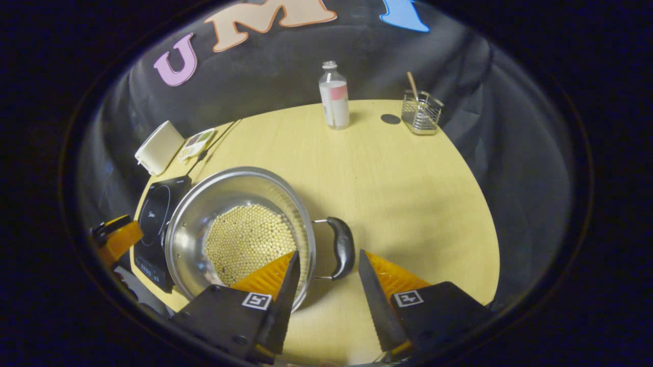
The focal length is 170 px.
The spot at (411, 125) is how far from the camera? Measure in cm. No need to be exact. Roughly 35 cm
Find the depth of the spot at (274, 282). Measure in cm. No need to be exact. Roughly 9 cm
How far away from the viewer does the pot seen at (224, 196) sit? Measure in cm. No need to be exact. Roughly 26 cm
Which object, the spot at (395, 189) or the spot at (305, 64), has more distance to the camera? The spot at (305, 64)
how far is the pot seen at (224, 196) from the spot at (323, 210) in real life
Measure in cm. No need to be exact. Roughly 19 cm
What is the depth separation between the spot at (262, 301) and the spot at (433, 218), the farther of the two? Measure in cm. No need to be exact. Roughly 18 cm
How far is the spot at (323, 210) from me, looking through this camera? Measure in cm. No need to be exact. Roughly 28 cm
